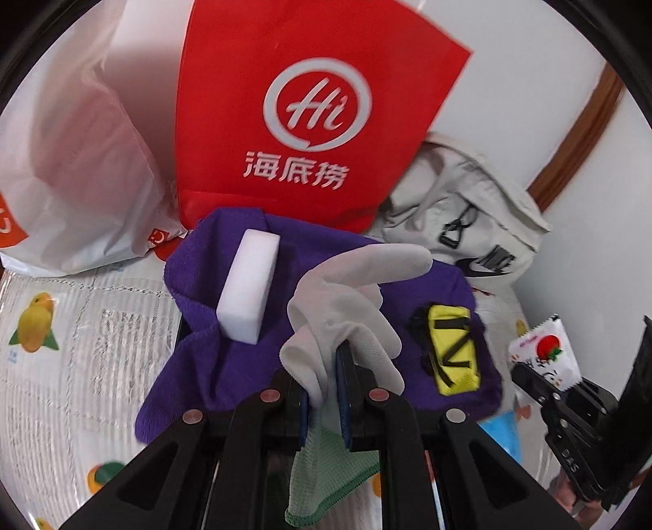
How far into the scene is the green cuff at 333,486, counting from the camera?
93 millimetres.
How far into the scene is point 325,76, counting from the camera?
141 millimetres.
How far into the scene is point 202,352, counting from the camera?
161 millimetres.
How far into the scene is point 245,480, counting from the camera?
43 millimetres.
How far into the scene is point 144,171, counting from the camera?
166 millimetres.
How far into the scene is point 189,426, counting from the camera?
59 millimetres.
